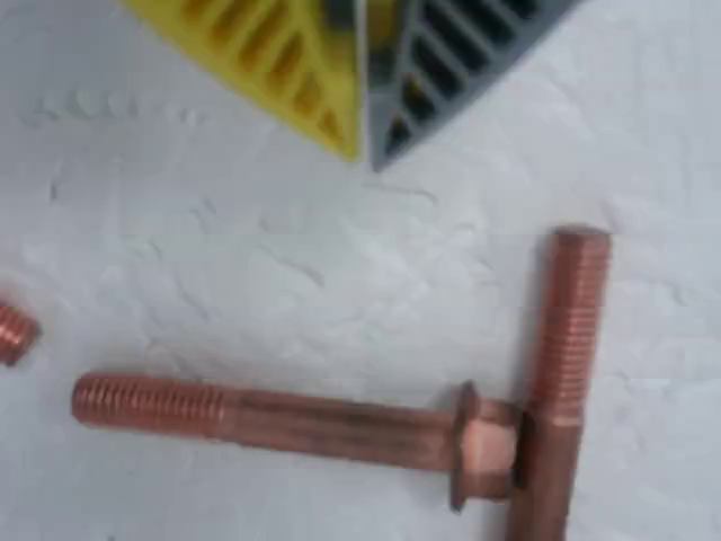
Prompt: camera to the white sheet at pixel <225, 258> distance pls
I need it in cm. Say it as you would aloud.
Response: Fifteen centimetres

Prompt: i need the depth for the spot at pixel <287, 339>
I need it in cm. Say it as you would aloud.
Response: Fifteen centimetres

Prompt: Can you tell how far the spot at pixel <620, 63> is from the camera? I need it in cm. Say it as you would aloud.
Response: Fourteen centimetres

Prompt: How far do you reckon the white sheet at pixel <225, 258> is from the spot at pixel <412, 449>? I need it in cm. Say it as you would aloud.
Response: Seven centimetres

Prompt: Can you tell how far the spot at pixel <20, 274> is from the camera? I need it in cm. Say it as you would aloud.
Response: Fifteen centimetres

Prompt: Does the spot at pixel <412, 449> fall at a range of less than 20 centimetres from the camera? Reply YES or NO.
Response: YES

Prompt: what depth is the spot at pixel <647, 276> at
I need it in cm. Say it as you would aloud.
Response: Fifteen centimetres

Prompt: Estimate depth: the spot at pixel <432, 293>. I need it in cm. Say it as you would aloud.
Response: Fifteen centimetres

